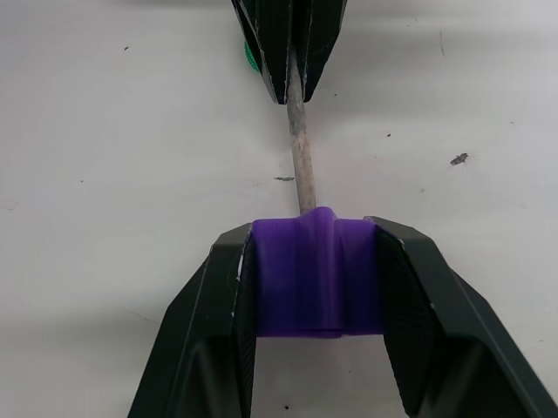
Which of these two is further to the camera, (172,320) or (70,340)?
(70,340)

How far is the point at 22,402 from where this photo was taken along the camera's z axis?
8.7cm

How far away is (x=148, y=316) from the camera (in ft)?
0.314

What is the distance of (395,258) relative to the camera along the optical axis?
0.073m

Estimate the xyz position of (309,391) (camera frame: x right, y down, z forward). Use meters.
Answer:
(0.008, 0.046, 0.084)

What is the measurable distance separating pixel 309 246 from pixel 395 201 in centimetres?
4.2

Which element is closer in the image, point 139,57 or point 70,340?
point 70,340

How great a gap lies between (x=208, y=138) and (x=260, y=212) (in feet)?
0.100

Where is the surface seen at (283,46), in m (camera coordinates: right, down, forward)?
(0.001, -0.042, 0.089)

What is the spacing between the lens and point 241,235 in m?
0.083

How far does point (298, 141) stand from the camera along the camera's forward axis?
110mm

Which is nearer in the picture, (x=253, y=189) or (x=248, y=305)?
(x=248, y=305)

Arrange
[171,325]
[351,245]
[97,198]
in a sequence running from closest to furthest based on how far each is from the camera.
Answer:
1. [171,325]
2. [351,245]
3. [97,198]

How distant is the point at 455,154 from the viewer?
0.384ft

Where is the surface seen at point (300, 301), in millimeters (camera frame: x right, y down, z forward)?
(5, 22, 80)

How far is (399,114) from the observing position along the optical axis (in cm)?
12.0

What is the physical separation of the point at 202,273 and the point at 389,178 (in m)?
0.071

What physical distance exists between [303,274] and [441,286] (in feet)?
0.101

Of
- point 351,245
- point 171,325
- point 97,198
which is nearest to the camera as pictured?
point 171,325

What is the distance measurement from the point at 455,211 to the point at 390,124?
36mm

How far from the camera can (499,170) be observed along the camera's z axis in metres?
0.116

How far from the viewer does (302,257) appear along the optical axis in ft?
0.274

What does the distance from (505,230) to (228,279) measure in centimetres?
9.4
